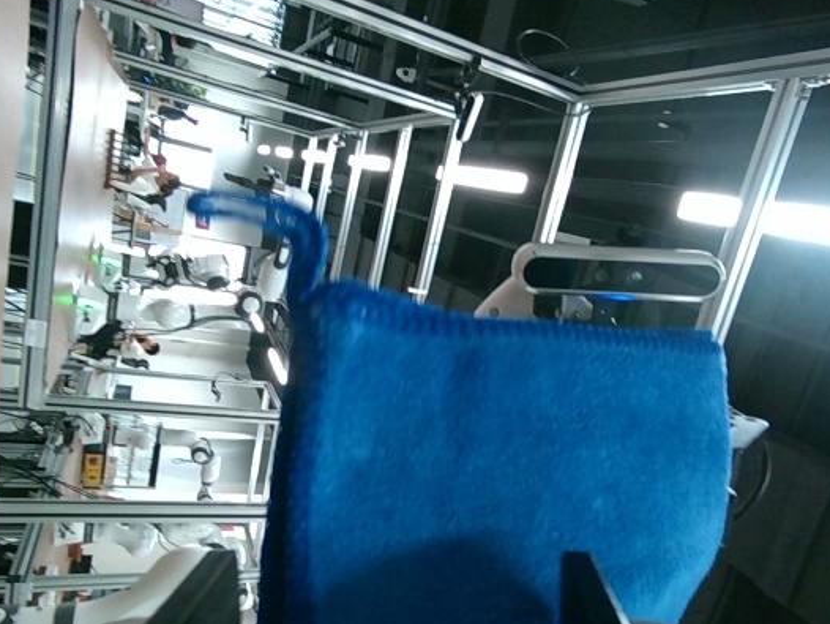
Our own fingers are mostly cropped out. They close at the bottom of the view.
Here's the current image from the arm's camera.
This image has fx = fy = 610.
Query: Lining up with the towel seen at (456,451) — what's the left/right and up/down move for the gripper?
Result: 1cm right / 4cm up.
